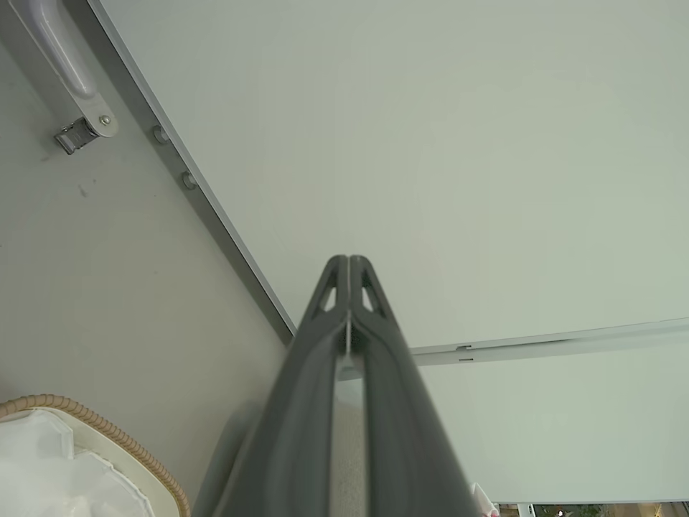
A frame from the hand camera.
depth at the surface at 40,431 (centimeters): 32.7
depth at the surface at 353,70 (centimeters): 51.7
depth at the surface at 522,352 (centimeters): 87.4
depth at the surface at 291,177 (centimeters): 64.6
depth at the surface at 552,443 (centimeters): 110.4
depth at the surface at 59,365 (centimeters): 45.3
